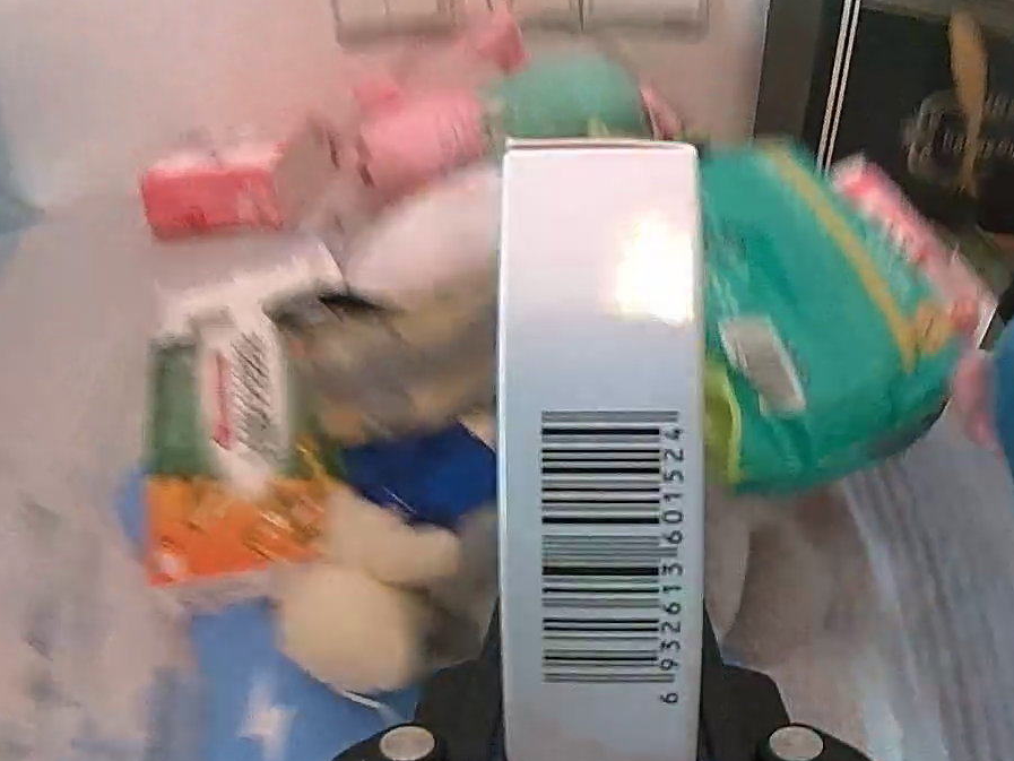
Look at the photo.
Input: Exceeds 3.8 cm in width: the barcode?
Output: No
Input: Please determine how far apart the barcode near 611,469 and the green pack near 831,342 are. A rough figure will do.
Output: 16 cm
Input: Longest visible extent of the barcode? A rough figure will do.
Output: 3 cm
